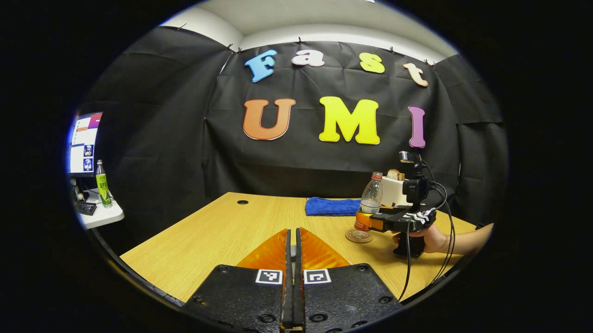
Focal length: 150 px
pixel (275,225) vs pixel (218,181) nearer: pixel (275,225)
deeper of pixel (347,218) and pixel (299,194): pixel (299,194)
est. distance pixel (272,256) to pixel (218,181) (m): 0.873
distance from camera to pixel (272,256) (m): 0.093
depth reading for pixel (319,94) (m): 0.736
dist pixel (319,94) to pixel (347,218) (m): 0.742
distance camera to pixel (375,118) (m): 0.694
